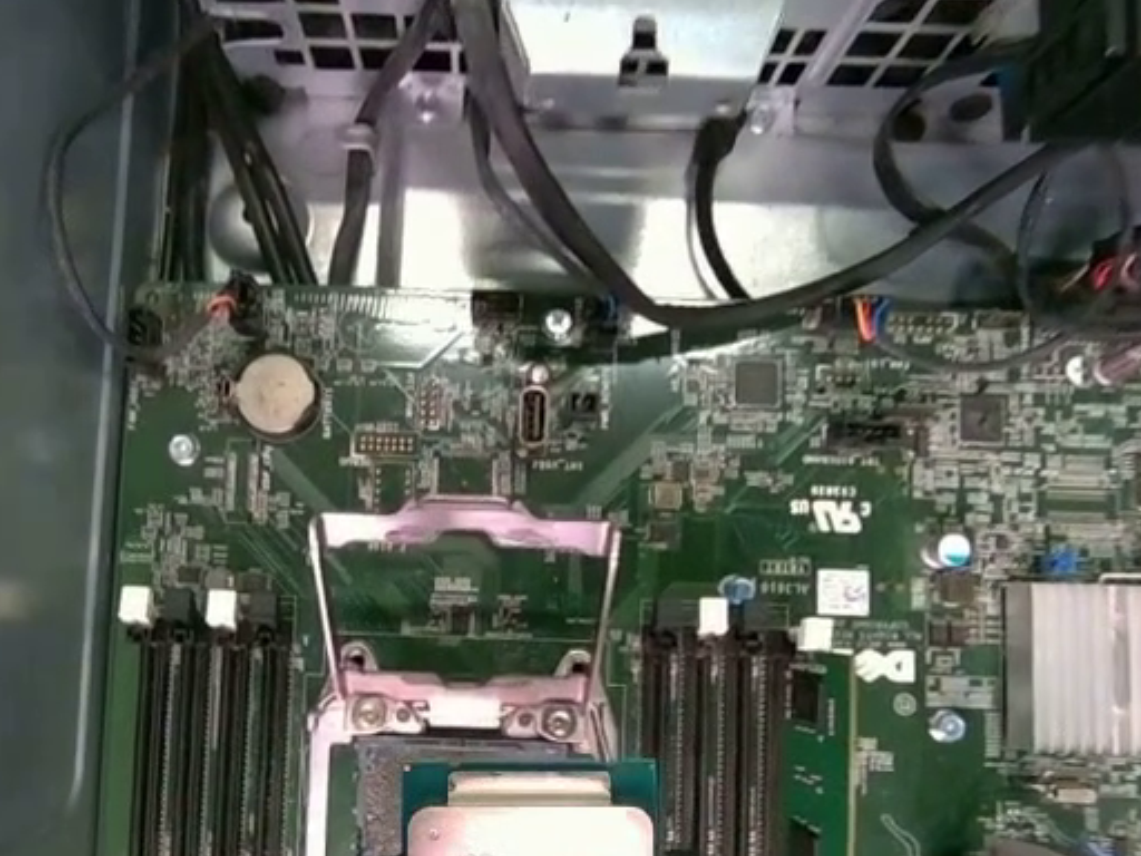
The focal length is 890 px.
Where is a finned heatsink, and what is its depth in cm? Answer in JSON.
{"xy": [1095, 667], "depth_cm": 20.7}
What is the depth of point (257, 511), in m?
0.225
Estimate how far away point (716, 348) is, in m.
0.228
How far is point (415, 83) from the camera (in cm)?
24.3
